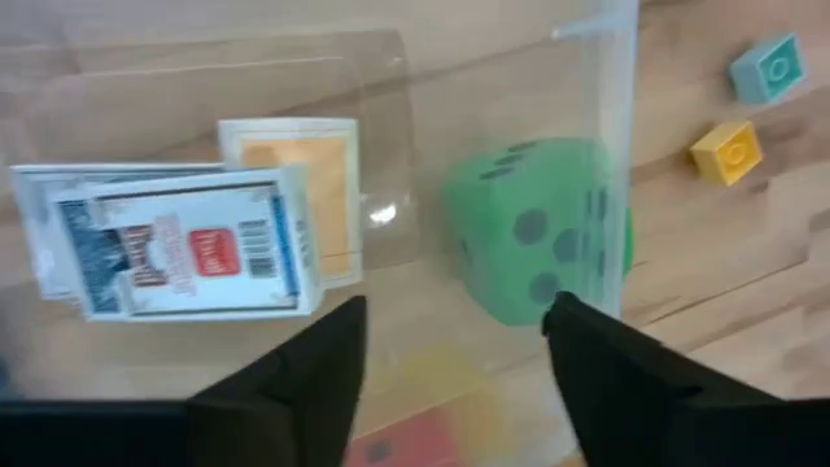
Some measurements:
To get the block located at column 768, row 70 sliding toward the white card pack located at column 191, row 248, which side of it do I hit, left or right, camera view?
Right.
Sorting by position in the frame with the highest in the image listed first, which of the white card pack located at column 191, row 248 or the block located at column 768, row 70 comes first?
The block.
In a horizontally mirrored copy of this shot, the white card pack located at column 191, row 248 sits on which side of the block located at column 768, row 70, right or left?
Right.
